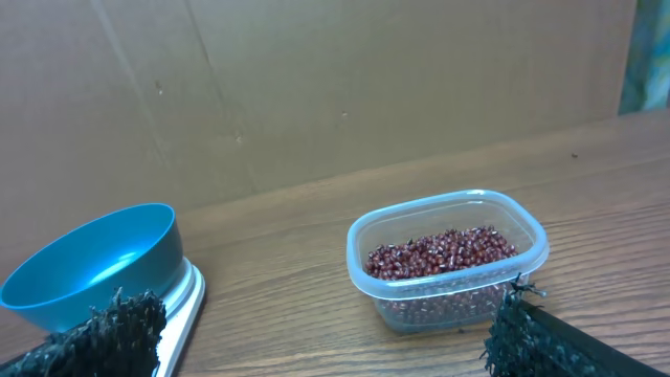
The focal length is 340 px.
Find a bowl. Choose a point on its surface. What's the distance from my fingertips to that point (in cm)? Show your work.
Where the fingertips would meet: at (331, 311), depth ≈ 9.5 cm
Bowl: at (450, 298), depth ≈ 26.1 cm
Ahead = object depth − fingertip depth = 26.1 − 9.5 = 16.6 cm
Right of the fingertips ≈ 9.1 cm
Down from the fingertips ≈ 5.1 cm
Distance = √(ahead² + right² + down²) = √(16.6² + 9.1² + 5.1²) = 19.6 cm
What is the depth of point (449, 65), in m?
0.55
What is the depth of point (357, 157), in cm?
62.1
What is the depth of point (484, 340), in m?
0.27
